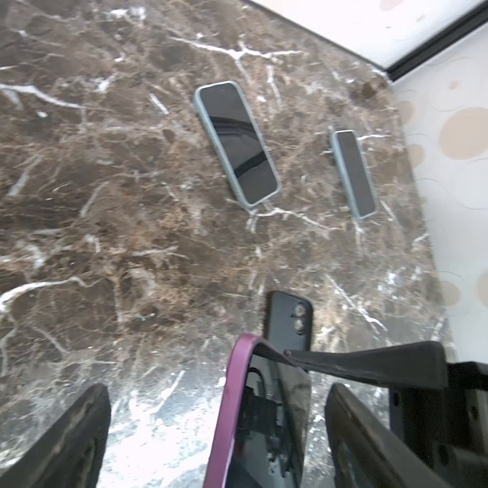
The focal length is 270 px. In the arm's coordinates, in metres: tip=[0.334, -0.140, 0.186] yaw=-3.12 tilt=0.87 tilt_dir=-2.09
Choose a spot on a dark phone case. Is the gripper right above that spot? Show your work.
Dark phone case: at (281, 334)
Where the gripper would land: (109, 350)
Gap right in the image ≈ 0.205 m
Gap up in the image ≈ 0.006 m
Image right, in the arm's axes = (cos(yaw), sin(yaw)) = (cos(-3.12), sin(-3.12)) = (-1.000, -0.022)
Image up, in the arm's axes = (-sin(yaw), cos(yaw)) = (0.022, -1.000)
Move = gap right × image right + gap up × image up = 0.205 × (-1.000, -0.022) + 0.006 × (0.022, -1.000) = (-0.205, -0.011) m
New position = tip + move = (0.334, -0.140) + (-0.205, -0.011) = (0.129, -0.151) m
Distance to move = √((-0.205)² + (-0.011)²) = 0.205 m
Lined up (within 0.02 m)? 0.205 ≥ 0.02, so no
